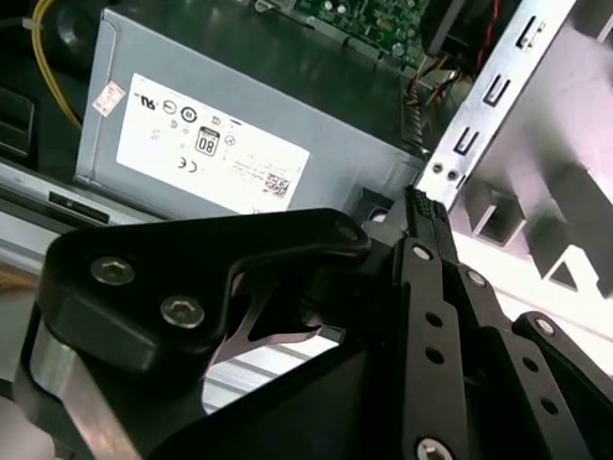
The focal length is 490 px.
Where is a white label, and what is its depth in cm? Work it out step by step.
Location: (185, 143)
Opposite edges: (125, 117), (294, 191)
Size in the image = sqrt((294 - 125)**2 + (191 - 117)**2) = 184 px
Actual size ~ 7.8 cm
Depth = focal length * actual size / size in the image = 490 * 7.8 / 184 = 20.8 cm
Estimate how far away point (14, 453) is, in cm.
38.2
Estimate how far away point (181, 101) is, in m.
0.20
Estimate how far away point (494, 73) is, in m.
0.18
